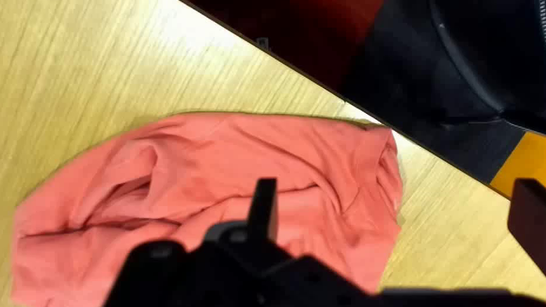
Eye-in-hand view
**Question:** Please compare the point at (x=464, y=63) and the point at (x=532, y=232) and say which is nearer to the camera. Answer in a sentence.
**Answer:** The point at (x=532, y=232) is in front.

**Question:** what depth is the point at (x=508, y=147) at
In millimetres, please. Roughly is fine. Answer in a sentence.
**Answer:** The depth is 1357 mm.

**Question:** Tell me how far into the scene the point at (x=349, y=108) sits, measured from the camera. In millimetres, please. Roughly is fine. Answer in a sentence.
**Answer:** That's 554 mm.

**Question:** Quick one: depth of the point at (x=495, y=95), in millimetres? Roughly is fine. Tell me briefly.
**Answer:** Depth: 851 mm.

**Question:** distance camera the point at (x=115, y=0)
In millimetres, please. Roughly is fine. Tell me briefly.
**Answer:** Depth: 529 mm.

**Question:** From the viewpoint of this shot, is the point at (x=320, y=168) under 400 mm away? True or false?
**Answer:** False

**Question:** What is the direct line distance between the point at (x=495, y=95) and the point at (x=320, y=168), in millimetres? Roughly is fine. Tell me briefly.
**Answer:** Looks like 508 mm.

